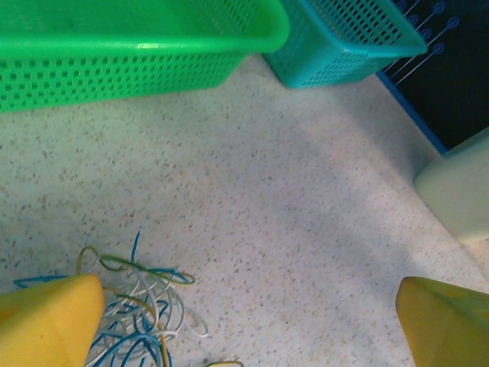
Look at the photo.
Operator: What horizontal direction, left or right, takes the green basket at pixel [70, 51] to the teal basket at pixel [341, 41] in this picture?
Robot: Right.
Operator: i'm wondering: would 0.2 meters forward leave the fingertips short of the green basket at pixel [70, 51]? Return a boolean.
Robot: False
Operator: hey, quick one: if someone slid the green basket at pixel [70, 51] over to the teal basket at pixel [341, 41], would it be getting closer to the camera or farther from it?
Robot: Farther.
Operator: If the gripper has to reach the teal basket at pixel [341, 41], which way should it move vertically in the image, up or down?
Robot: Up.
